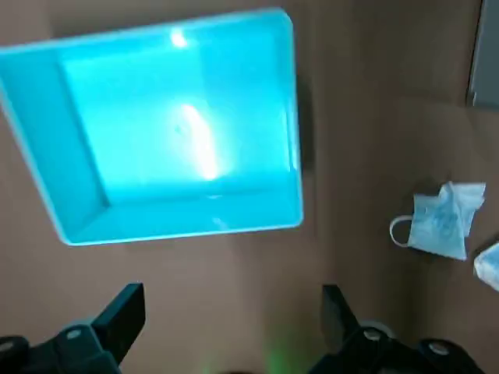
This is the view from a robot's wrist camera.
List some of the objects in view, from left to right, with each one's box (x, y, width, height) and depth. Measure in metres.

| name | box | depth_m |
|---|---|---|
| blue plastic bin | [0, 9, 303, 236] | 0.437 |
| blue face mask | [390, 182, 95, 77] | 0.468 |

